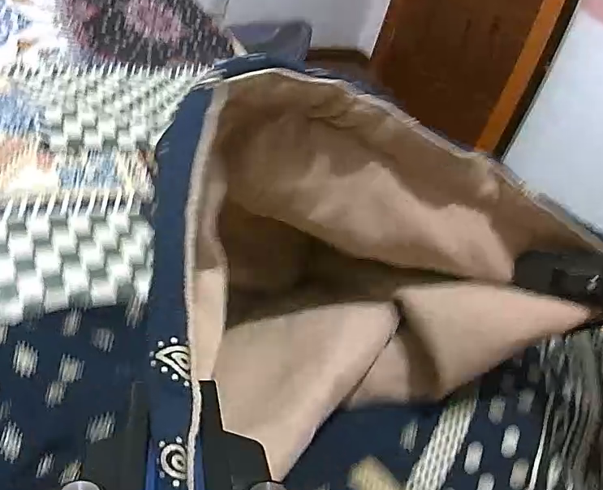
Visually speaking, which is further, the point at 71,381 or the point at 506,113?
the point at 506,113

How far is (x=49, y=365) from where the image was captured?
19.6 cm

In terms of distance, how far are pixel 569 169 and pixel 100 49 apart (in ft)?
3.522

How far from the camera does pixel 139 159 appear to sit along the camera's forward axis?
37.4 centimetres

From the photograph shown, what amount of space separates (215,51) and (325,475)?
59.6 centimetres

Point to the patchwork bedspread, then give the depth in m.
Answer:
(14, 131), 0.319 m

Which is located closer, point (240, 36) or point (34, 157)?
point (34, 157)

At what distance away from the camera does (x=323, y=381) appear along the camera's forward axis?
7.40 inches

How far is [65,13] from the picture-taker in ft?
1.742

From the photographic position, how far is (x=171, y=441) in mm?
85

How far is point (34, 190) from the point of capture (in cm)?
30.2

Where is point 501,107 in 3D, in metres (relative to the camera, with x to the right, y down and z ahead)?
(0.528, -0.346, 1.177)

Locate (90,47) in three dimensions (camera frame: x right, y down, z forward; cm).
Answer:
(-23.6, -23.9, 51.9)

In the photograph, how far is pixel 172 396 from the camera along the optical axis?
0.093m

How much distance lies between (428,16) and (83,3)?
1.717 meters

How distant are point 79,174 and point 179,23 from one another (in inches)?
16.56

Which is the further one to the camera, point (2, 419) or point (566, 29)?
point (566, 29)

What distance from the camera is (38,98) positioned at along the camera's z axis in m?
0.373
